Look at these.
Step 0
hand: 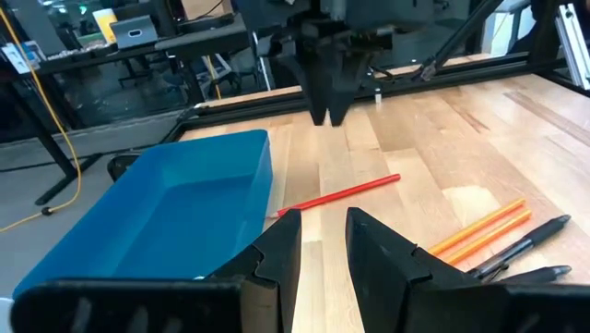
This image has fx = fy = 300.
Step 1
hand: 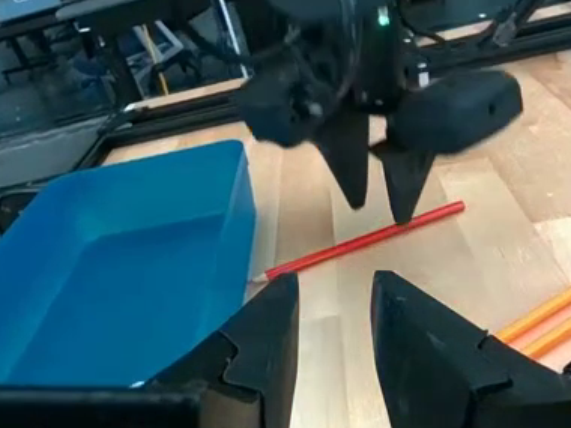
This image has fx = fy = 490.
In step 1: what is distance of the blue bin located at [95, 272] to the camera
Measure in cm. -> 41.6
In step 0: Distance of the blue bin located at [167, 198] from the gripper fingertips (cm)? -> 38.1
